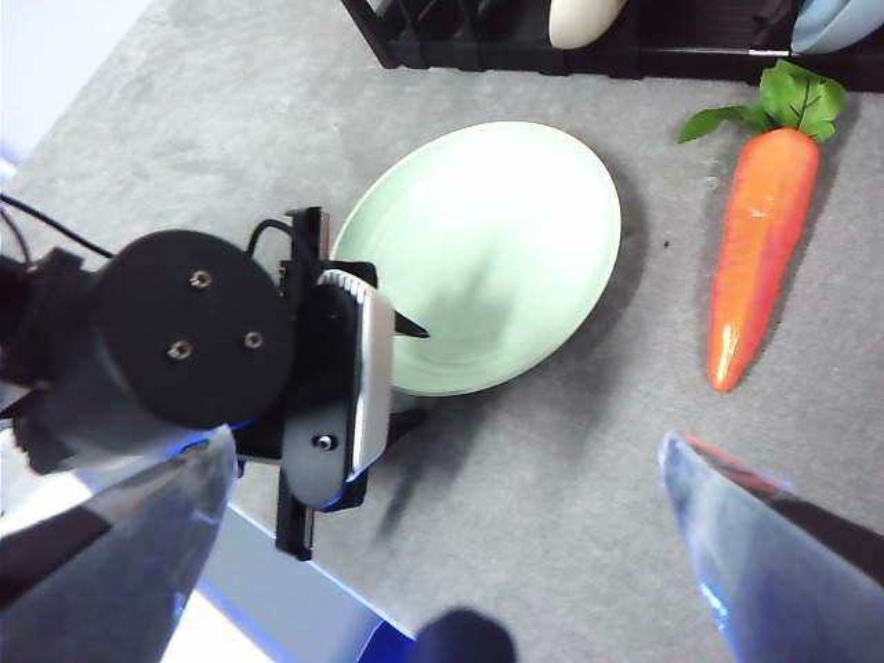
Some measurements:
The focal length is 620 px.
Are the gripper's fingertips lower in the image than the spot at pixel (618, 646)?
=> no
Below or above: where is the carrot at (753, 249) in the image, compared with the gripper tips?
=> above
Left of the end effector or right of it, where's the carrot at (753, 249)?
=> right
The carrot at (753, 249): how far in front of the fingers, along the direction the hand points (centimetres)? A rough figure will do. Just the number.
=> 19
